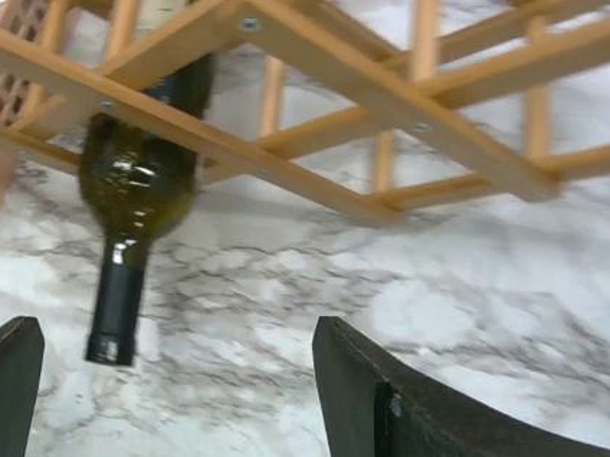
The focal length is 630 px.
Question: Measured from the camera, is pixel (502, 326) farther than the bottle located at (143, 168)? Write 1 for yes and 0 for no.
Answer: 1

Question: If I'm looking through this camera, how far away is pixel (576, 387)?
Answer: 42.3cm.

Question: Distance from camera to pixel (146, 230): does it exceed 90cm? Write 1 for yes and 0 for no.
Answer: 0

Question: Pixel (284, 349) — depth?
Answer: 42.4cm.

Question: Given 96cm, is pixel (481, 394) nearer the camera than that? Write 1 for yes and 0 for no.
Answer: 1

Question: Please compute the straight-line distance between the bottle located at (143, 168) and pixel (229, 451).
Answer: 19.4cm.

